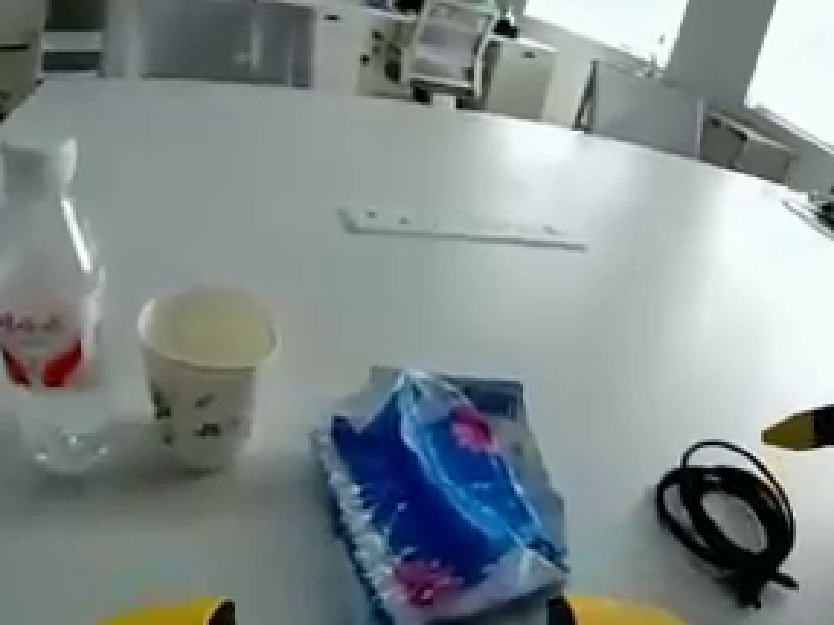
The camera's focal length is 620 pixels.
Question: Suppose the wrist-camera picture is spun 180 degrees. Of the bottle seen at (47,280) or the small blue packet seen at (448,542), which ends up closer to the image's top?
Answer: The small blue packet

Question: If a person described the bottle seen at (47,280) as being to the left of the paper cup seen at (210,338) here, did they get it right?
Answer: Yes

Question: If the camera rolled a full turn around its lens axis, which side of the image would the bottle seen at (47,280) be on, left or right?
Answer: Left

Question: Tearing strips off a print of this image starting at its bottom, which of the small blue packet seen at (448,542) or the paper cup seen at (210,338) is torn away first?
Answer: The small blue packet

Question: Scanning the photo from the right edge inward, does the small blue packet seen at (448,542) show up later than the paper cup seen at (210,338)?
Answer: No

